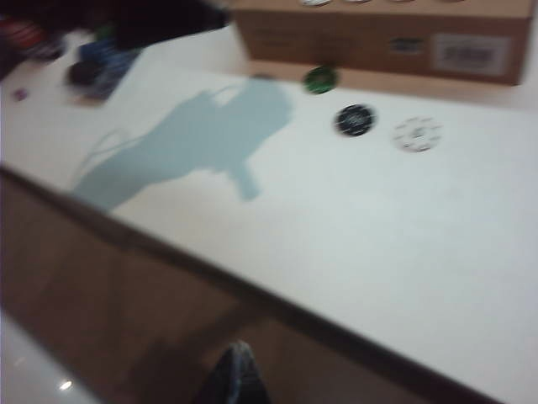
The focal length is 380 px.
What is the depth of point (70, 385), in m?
0.33
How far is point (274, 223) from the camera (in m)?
0.34
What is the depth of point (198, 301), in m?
1.08
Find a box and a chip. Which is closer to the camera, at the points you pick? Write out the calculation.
Box: at (377, 37), depth ≈ 36.1 cm
Chip: at (320, 79), depth ≈ 41.4 cm
Depths: 36.1 < 41.4
Closer to the camera: box
